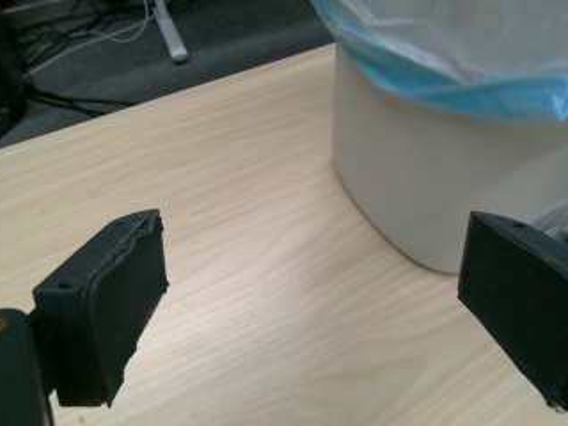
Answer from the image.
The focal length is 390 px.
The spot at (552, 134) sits 6.6 inches from the camera.
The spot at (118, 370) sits 2.9 inches from the camera.
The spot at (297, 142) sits 14.9 inches from the camera.
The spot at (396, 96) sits 8.1 inches from the camera.
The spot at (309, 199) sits 13.2 inches from the camera.
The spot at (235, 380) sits 9.6 inches from the camera.
